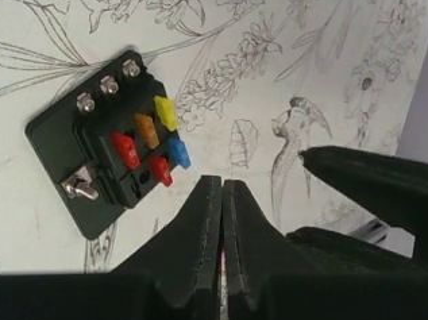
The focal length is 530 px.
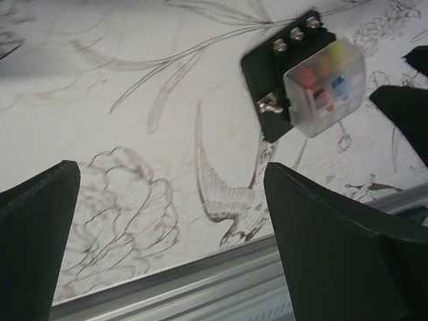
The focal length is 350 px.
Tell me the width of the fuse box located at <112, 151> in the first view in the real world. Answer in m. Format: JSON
{"result_m": 0.072}
